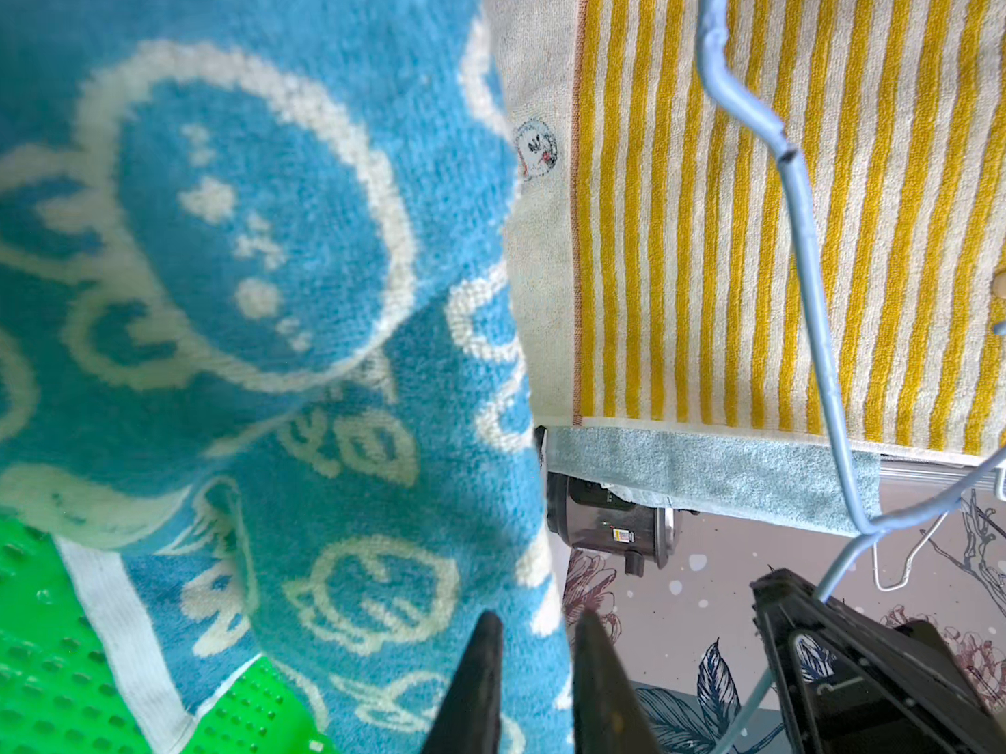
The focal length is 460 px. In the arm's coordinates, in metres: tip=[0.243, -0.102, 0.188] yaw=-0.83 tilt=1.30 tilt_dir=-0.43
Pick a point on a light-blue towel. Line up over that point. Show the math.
Light-blue towel: pixel (123, 257)
Spot straight below the gripper: (9, 529)
Error right in the image ≈ -0.037 m (measured parallel to the ground, though from here the point appears right of the landing spot)
Error up in the image ≈ 0.069 m
Image right, in the arm's axes = (cos(yaw), sin(yaw)) = (cos(-0.83), sin(-0.83)) = (0.675, -0.738)
Image up, in the arm's axes = (-sin(yaw), cos(yaw)) = (0.738, 0.675)
Move = error right × image right + error up × image up = -0.037 × (0.675, -0.738) + 0.069 × (0.738, 0.675) = (0.026, 0.074) m
Target = tip + move = (0.243, -0.102) + (0.026, 0.074) = (0.269, -0.028) m
Distance to move = √(0.026² + 0.074²) = 0.078 m
Lined up before the move (within 0.02 m)? 0.078 ≥ 0.02, so no
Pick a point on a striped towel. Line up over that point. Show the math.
Striped towel: pixel (929, 80)
Spot straight below the gripper: (9, 529)
Error right in the image ≈ 0.187 m
Error up in the image ≈ 0.169 m
Image right, in the arm's axes = (cos(yaw), sin(yaw)) = (cos(-0.83), sin(-0.83)) = (0.675, -0.738)
Image up, in the arm's axes = (-sin(yaw), cos(yaw)) = (0.738, 0.675)
Move = error right × image right + error up × image up = 0.187 × (0.675, -0.738) + 0.169 × (0.738, 0.675) = (0.251, -0.024) m
Target = tip + move = (0.243, -0.102) + (0.251, -0.024) = (0.494, -0.126) m
Distance to move = √(0.251² + (-0.024)²) = 0.252 m
Lined up before the move (within 0.02 m)? 0.252 ≥ 0.02, so no
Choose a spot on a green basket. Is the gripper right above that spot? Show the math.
Green basket: pixel (4, 709)
Spot straight below the gripper: (9, 529)
Error right in the image ≈ -0.004 m
Error up in the image ≈ -0.053 m
Image right, in the arm's axes = (cos(yaw), sin(yaw)) = (cos(-0.83), sin(-0.83)) = (0.675, -0.738)
Image up, in the arm's axes = (-sin(yaw), cos(yaw)) = (0.738, 0.675)
Move = error right × image right + error up × image up = -0.004 × (0.675, -0.738) + (-0.053) × (0.738, 0.675) = (-0.042, -0.033) m
Target = tip + move = (0.243, -0.102) + (-0.042, -0.033) = (0.201, -0.135) m
Distance to move = √((-0.042)² + (-0.033)²) = 0.053 m
Lined up (within 0.02 m)? 0.053 ≥ 0.02, so no
